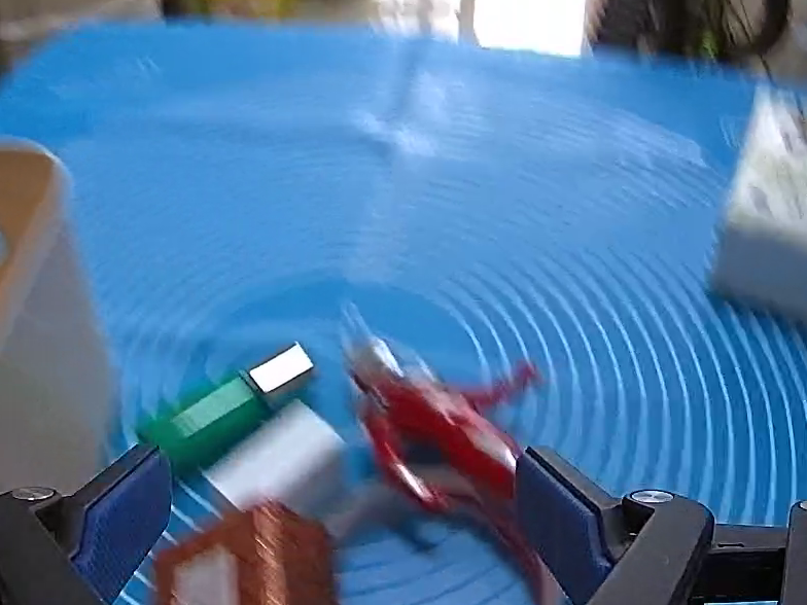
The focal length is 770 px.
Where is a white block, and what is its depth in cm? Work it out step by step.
Location: (280, 456)
Endpoints: (254, 434), (319, 515)
Size in the image = sqrt((319 - 254)**2 + (515 - 434)**2) = 104 px
Actual size ~ 3.7 cm
Distance from the camera = focal length * actual size / size in the image = 770 * 3.7 / 104 = 27.4 cm
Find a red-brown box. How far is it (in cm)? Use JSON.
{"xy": [254, 590], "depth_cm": 20.5}
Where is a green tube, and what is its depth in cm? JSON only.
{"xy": [218, 408], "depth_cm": 29.4}
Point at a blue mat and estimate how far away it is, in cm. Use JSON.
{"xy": [564, 200], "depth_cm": 40.9}
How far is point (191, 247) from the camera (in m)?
0.397
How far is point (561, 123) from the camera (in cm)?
46.7
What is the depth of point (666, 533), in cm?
8.2
